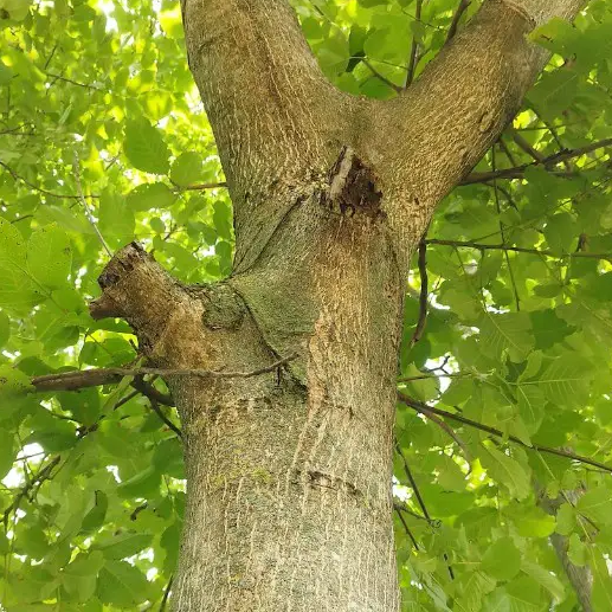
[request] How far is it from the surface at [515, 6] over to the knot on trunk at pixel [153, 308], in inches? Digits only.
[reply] 31.9
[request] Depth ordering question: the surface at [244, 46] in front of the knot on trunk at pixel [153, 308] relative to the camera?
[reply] No
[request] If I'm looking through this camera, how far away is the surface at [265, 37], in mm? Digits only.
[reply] 1243
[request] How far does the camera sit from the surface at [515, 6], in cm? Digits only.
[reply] 134.6
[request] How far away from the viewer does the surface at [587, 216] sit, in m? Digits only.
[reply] 1.391
